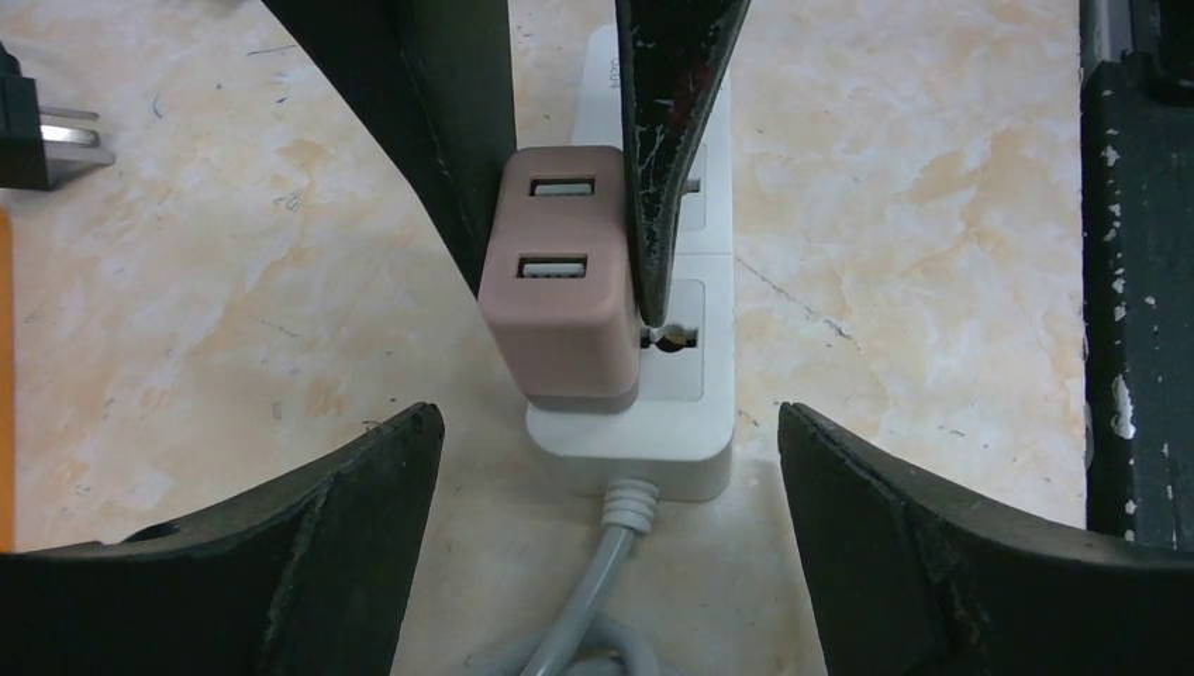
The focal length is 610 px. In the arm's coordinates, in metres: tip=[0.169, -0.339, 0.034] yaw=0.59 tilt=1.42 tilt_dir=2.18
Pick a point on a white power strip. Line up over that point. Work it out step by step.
White power strip: pixel (661, 442)
Where the gripper would land: (606, 416)
Offset right in the image ≈ 0.014 m
Offset up in the image ≈ -0.012 m
Image right, in the arm's axes = (cos(yaw), sin(yaw)) = (cos(0.59), sin(0.59)) = (0.831, 0.556)
Image up, in the arm's axes = (-sin(yaw), cos(yaw)) = (-0.556, 0.831)
Move = offset right * image right + offset up * image up = 0.014 * (0.831, 0.556) + (-0.012) * (-0.556, 0.831) = (0.018, -0.002) m
Goal = tip + move = (0.169, -0.339) + (0.018, -0.002) = (0.187, -0.341) m
Distance to move = sqrt(0.018^2 + (-0.002)^2) = 0.018 m
Lined up already (within 0.02 m)? 0.018 < 0.02, so yes
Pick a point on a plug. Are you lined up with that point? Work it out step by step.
Plug: pixel (51, 148)
Where the gripper would land: (606, 416)
Offset right in the image ≈ -0.214 m
Offset up in the image ≈ 0.122 m
Image right, in the arm's axes = (cos(yaw), sin(yaw)) = (cos(0.59), sin(0.59)) = (0.831, 0.556)
Image up, in the arm's axes = (-sin(yaw), cos(yaw)) = (-0.556, 0.831)
Move = offset right * image right + offset up * image up = -0.214 * (0.831, 0.556) + 0.122 * (-0.556, 0.831) = (-0.246, -0.018) m
Goal = tip + move = (0.169, -0.339) + (-0.246, -0.018) = (-0.077, -0.357) m
Distance to move = sqrt((-0.246)^2 + (-0.018)^2) = 0.247 m
Lined up (within 0.02 m)? 0.247 >= 0.02, so no
